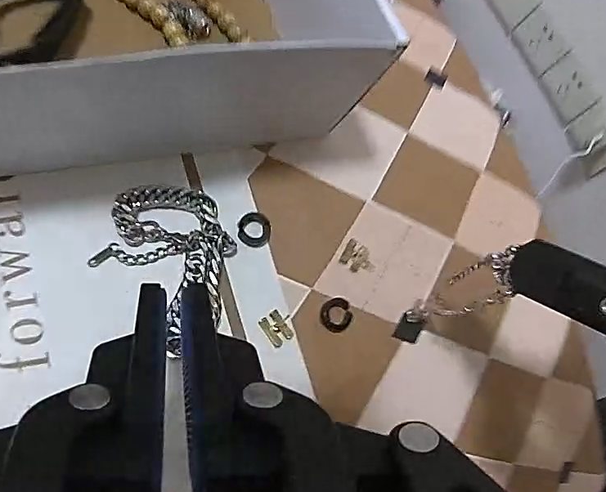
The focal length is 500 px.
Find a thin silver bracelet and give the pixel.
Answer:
[464,290]

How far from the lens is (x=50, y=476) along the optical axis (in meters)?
0.060

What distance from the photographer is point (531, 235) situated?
27.3cm

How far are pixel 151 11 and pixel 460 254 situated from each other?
7.43 inches

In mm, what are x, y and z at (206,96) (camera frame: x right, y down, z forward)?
(-31, -49, 156)

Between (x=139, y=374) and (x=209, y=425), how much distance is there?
0.018m

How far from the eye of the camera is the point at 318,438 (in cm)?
7.7

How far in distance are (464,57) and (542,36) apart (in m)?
0.538

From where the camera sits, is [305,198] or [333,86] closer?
[333,86]

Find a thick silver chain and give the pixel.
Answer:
[166,225]

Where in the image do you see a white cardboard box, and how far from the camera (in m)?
(133, 118), 0.154 m

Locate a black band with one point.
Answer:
(2, 12)

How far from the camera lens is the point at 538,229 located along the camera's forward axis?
27.8 centimetres

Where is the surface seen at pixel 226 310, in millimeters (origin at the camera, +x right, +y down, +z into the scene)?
(-28, 25, 188)

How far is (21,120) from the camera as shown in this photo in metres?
0.130

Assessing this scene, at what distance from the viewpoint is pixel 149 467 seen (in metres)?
0.072

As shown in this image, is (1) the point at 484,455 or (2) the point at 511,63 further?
(2) the point at 511,63

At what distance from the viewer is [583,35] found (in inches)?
25.21

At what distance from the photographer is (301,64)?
157 mm

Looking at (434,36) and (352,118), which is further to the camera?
(434,36)

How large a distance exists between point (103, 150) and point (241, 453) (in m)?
0.132
